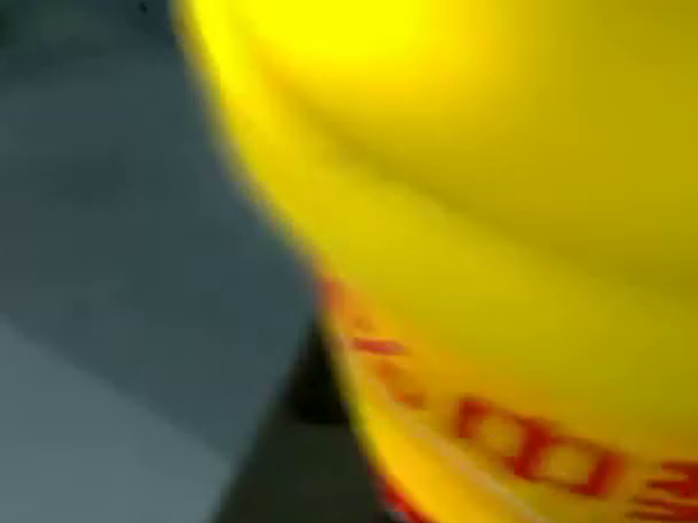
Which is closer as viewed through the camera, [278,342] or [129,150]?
[278,342]

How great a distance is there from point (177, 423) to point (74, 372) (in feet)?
0.14

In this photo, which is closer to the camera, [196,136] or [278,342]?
[278,342]

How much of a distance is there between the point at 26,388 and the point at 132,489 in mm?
56

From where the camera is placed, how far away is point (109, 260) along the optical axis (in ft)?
1.02

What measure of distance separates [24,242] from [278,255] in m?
0.10

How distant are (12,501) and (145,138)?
161mm

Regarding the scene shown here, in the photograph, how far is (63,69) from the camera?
386mm

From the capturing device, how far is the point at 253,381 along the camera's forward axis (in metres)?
0.27

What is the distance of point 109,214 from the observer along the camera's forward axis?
0.33 meters

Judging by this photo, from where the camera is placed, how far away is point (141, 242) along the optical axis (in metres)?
0.31

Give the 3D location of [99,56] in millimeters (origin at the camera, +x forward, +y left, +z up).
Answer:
(392, 119, 101)

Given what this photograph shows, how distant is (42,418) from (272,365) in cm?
7.4

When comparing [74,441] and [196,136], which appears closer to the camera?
[74,441]

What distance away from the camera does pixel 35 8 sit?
0.42 m

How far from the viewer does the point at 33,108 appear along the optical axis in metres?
0.37

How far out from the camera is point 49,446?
0.26 meters

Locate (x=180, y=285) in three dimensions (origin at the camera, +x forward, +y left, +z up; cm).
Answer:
(30.0, 6.1, -0.9)

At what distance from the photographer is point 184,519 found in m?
0.24

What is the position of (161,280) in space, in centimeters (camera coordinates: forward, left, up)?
(30.2, 6.8, -0.7)

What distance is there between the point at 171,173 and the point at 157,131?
0.03 metres
